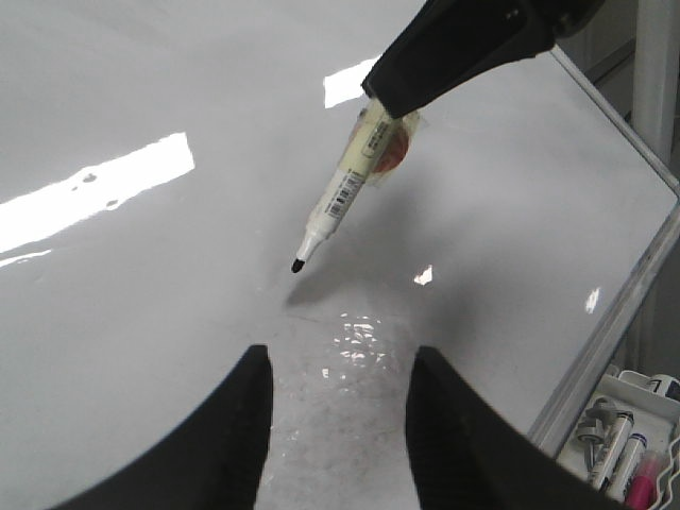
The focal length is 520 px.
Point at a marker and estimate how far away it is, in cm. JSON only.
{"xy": [376, 128], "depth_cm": 23.7}
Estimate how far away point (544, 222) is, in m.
0.42
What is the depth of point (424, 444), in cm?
9.9
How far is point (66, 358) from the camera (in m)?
0.21
